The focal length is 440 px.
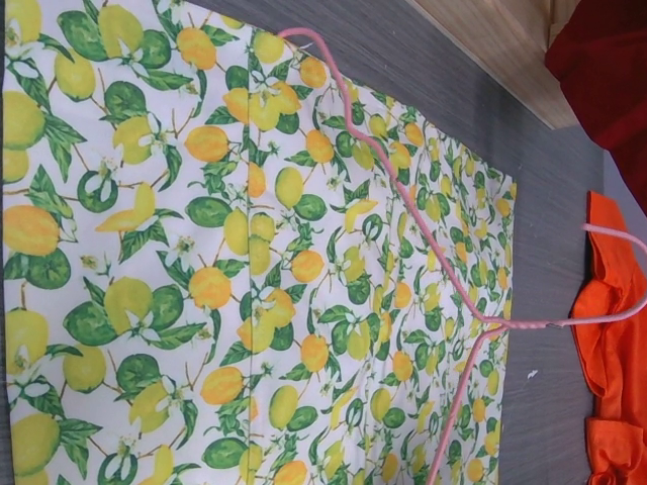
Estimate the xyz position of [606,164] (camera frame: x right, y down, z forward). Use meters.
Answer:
(0.446, -0.124, 0.692)

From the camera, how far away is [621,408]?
711 mm

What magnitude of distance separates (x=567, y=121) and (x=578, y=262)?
277 millimetres

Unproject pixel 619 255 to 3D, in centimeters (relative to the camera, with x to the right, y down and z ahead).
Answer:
(47.9, 2.0, 70.9)

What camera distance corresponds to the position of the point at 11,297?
0.185 m

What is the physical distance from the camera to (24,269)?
0.185 m

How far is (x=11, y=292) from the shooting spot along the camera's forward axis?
0.184 metres

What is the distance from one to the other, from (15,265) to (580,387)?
0.780m

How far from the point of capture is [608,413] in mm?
717

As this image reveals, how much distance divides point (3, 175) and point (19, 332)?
7.1 cm

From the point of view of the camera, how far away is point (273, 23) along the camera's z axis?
235 millimetres

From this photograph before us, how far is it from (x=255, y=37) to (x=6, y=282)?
0.546ft

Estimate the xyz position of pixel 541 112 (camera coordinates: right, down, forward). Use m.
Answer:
(0.241, -0.144, 0.486)

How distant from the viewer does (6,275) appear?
0.181 meters

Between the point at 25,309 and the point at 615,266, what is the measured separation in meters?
0.787

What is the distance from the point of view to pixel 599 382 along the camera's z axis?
709mm

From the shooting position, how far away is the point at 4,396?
0.640ft
